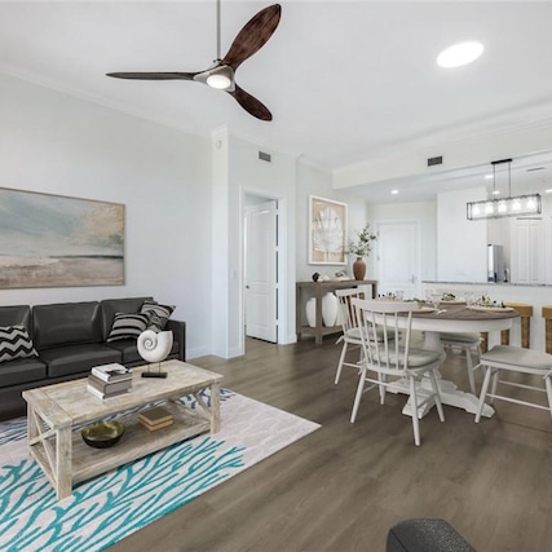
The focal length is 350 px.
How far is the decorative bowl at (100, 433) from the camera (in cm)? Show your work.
Edges: (82, 438), (124, 428)
True span ≈ 26.9 cm
Span in the image = √((124 − 82)² + (438 − 428)²) = 43 px
Depth = focal length × true span / span in the image = 350 × 26.9 / 43 = 219.0 cm
